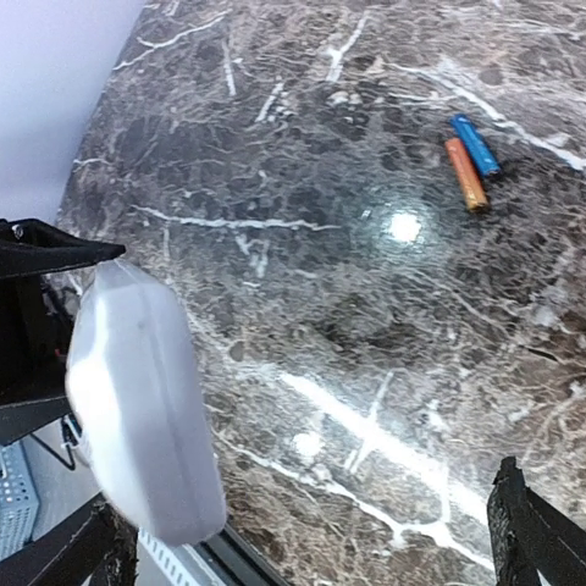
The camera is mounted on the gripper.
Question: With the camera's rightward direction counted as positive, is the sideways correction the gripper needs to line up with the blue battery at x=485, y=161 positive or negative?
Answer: positive

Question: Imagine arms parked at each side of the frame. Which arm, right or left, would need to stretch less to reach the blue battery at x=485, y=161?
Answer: right

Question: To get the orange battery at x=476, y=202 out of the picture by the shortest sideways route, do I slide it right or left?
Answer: right

